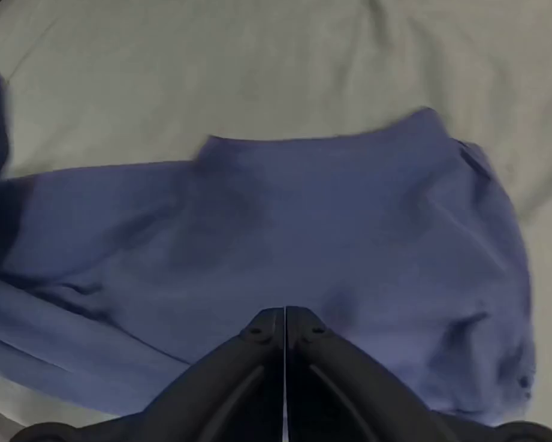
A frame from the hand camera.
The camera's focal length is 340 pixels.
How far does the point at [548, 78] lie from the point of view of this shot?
221 mm.
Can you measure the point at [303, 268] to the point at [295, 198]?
39 mm.
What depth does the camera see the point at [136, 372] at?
170 mm.
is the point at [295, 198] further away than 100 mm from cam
Yes.
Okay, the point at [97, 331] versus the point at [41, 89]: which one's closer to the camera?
The point at [97, 331].
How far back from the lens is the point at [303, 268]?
174 mm.
